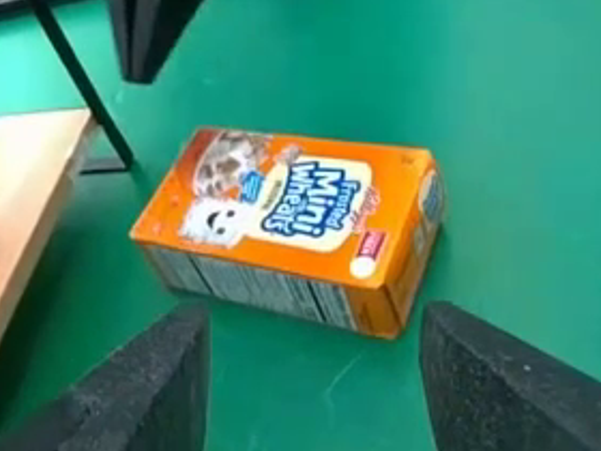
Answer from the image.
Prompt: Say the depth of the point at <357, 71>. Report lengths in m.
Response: Approximately 0.412 m.

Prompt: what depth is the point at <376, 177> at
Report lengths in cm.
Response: Depth: 29.7 cm.

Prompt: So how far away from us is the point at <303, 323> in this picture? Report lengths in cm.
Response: Roughly 31.0 cm.

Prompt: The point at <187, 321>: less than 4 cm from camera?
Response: No

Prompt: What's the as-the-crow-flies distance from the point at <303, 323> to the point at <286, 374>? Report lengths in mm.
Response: About 26 mm, straight-line.

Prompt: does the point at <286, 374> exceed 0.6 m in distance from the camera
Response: No

